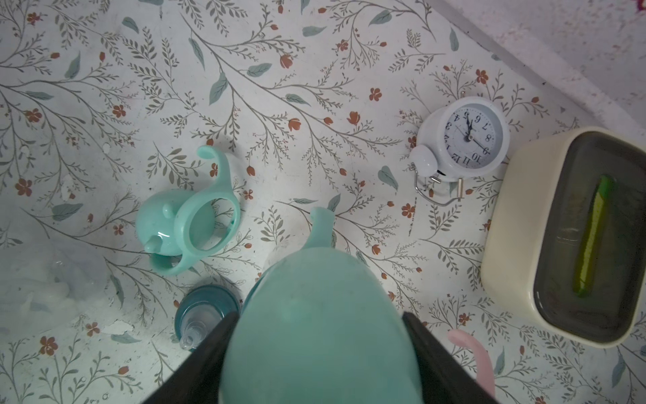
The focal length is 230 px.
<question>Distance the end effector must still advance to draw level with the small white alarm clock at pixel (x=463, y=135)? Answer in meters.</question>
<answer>About 0.196 m.</answer>
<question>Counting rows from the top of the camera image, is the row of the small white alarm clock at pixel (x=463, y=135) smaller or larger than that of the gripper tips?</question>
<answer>Smaller.</answer>
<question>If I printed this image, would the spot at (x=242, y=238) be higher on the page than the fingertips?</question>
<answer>Yes.</answer>
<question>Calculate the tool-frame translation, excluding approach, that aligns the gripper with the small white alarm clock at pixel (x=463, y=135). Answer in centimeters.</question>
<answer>Right: 15.9 cm; up: 3.3 cm.</answer>
